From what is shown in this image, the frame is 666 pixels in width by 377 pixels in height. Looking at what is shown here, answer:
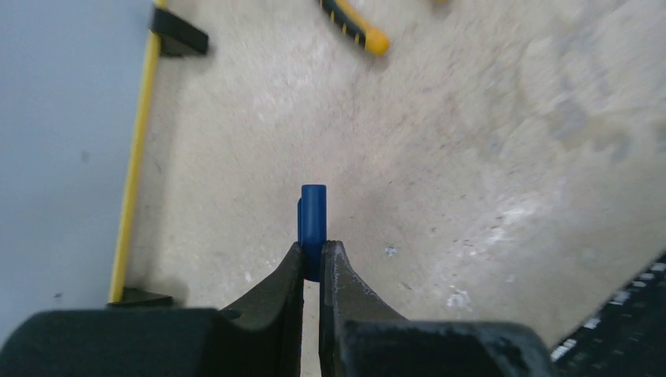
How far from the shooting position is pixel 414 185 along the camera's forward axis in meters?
0.19

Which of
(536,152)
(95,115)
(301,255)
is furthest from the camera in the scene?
(536,152)

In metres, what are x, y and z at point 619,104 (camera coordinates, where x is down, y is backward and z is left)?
(-0.048, -0.185, -0.156)

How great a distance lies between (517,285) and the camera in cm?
18.4

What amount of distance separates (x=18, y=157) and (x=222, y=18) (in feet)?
0.41

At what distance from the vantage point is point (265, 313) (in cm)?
7.2

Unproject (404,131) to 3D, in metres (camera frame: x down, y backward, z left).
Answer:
(-0.034, -0.191, -0.038)

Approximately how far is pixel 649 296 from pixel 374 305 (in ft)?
0.62

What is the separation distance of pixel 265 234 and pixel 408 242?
8.1 centimetres

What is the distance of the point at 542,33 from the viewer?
0.621 feet

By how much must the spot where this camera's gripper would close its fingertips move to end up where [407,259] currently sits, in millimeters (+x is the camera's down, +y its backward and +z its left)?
(13, -39, -46)

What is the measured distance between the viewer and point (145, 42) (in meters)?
0.17

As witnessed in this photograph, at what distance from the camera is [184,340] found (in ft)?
0.10

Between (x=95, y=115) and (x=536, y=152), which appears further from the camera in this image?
(x=536, y=152)

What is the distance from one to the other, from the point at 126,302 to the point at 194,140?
93 millimetres

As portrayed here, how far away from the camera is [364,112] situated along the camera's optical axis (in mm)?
192

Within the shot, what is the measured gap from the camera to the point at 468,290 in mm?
185

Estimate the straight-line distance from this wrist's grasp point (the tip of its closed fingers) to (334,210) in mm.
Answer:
45

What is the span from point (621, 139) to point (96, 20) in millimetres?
273

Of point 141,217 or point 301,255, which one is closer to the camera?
point 301,255

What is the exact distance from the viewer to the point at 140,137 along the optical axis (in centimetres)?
17.7

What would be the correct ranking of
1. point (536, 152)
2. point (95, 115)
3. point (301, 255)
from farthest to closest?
point (536, 152), point (95, 115), point (301, 255)

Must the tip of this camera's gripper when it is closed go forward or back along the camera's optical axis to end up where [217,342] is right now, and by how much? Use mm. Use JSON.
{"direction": "back", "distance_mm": 113}

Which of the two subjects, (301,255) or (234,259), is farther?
(234,259)

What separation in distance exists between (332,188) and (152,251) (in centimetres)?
11.1

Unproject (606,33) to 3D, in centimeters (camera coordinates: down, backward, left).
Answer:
(-8.9, -18.8, -15.1)

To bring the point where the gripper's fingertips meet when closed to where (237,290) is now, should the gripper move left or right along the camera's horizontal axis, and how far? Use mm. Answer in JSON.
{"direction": "left", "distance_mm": 49}
